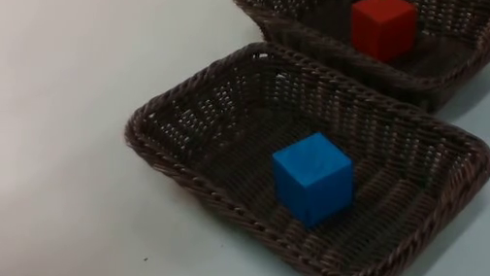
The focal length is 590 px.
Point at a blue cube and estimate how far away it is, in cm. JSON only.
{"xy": [313, 173], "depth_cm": 47.6}
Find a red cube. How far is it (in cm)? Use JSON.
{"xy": [382, 17], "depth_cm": 61.5}
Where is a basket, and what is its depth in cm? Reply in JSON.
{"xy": [212, 133], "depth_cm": 58.6}
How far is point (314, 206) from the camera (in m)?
0.489
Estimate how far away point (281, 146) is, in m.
0.576
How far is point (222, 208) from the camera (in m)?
0.467
